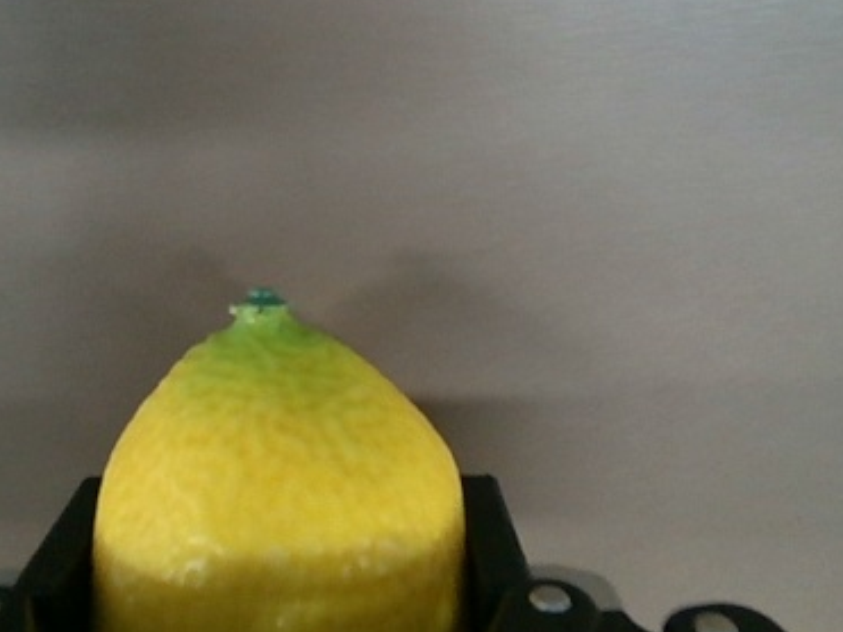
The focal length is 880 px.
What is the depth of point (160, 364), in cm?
17.0
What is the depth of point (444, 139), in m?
0.156
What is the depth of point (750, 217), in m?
0.157
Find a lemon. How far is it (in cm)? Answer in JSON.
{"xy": [280, 514], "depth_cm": 11.5}
